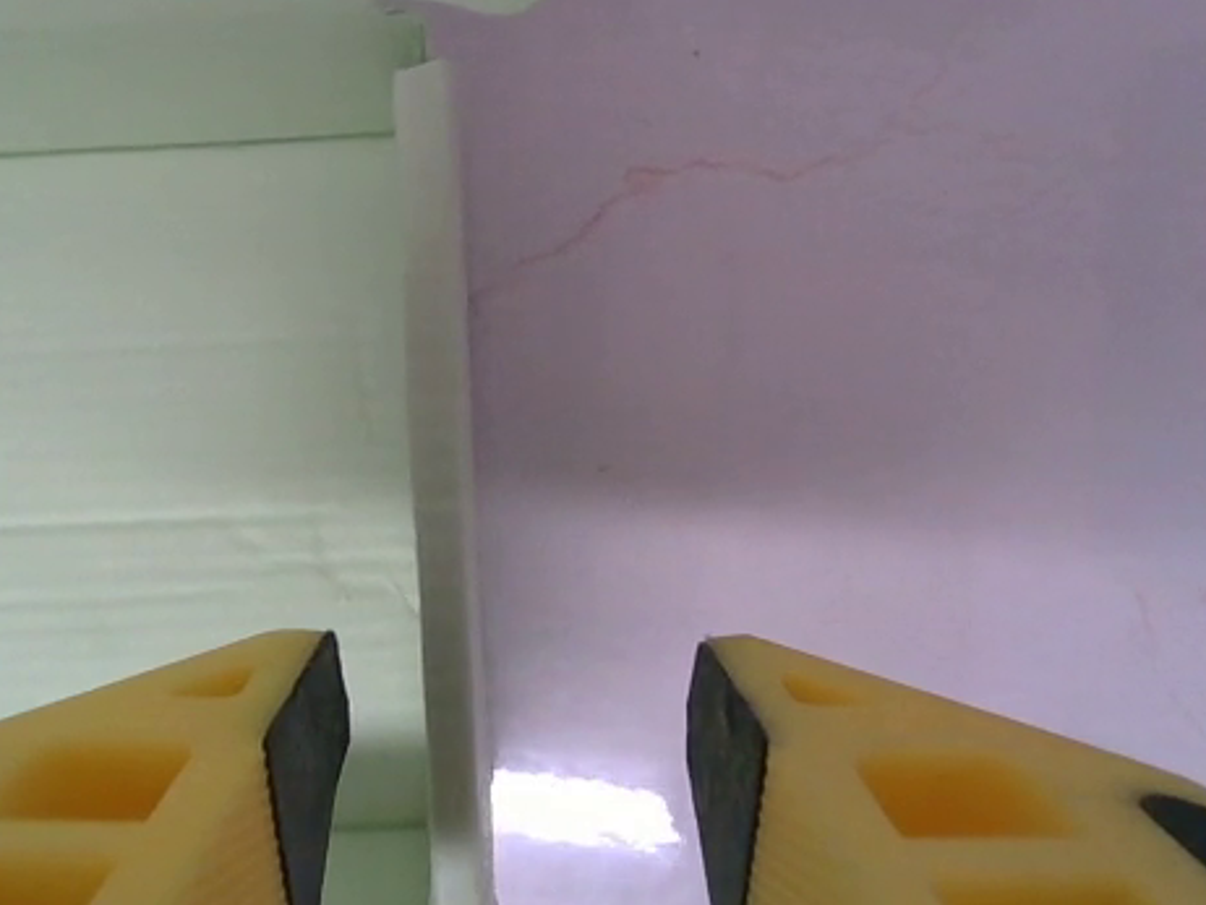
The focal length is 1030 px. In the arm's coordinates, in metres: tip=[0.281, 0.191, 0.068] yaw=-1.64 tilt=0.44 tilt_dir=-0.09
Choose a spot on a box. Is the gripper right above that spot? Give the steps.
Box: pixel (71, 329)
Spot straight below the gripper: (513, 541)
Error right in the image ≈ -0.062 m
Error up in the image ≈ 0.031 m
Image right, in the arm's axes = (cos(yaw), sin(yaw)) = (cos(-1.64), sin(-1.64)) = (-0.069, -0.998)
Image up, in the arm's axes = (-sin(yaw), cos(yaw)) = (0.998, -0.069)
Move = error right × image right + error up × image up = -0.062 × (-0.069, -0.998) + 0.031 × (0.998, -0.069) = (0.035, 0.060) m
New position = tip + move = (0.281, 0.191) + (0.035, 0.060) = (0.316, 0.251) m
Length of the move = √(0.035² + 0.060²) = 0.069 m
Lined up (within 0.02 m)? 0.069 ≥ 0.02, so no
